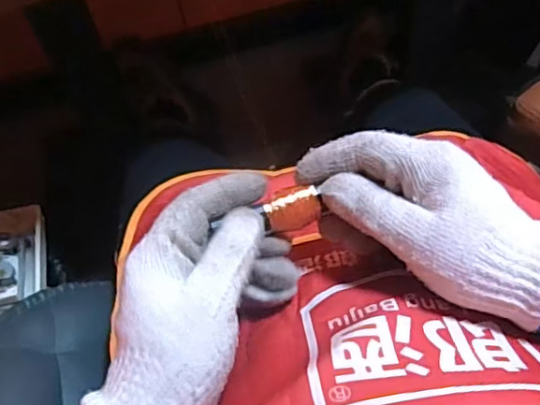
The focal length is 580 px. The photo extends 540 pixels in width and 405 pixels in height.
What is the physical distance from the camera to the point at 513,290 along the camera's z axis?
0.297 meters

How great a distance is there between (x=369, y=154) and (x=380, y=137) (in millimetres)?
12

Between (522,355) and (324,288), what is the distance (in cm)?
12.0

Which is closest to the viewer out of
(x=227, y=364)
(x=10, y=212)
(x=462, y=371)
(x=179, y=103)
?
(x=462, y=371)

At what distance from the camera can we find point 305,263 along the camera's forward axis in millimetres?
388

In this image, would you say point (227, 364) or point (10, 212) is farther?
point (10, 212)

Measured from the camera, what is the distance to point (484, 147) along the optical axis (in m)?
0.649

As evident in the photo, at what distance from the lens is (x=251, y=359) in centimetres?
34.3

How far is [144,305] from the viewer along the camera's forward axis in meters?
0.307

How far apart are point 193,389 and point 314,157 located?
0.147 m

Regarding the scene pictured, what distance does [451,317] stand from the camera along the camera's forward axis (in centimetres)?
32.1

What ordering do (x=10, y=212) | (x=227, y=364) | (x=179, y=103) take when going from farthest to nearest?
(x=179, y=103)
(x=10, y=212)
(x=227, y=364)

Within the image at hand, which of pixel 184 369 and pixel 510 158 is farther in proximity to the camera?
pixel 510 158

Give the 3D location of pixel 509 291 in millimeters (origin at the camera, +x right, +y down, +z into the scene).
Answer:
(126, 47, 298)

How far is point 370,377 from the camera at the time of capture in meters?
0.281

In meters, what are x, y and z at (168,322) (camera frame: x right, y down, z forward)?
(-0.052, 0.062, 0.302)

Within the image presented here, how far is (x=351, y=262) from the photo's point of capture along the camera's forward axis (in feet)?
1.246

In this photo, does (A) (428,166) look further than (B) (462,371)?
Yes

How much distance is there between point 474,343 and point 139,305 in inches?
7.01

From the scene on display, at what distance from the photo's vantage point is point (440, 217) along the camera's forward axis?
0.304 metres

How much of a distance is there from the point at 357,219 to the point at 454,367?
0.310ft

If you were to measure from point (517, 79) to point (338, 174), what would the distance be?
1.073 meters

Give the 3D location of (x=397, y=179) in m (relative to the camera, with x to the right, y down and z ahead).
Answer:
(0.073, -0.013, 0.326)
